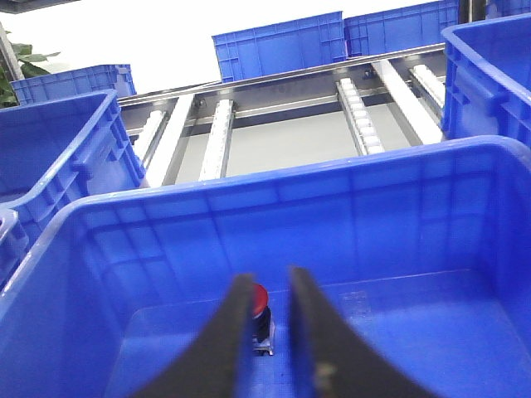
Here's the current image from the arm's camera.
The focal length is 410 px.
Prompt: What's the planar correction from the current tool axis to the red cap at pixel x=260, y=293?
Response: 0.7 cm left and 15.5 cm down

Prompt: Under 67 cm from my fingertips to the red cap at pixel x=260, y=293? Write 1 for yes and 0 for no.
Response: 1

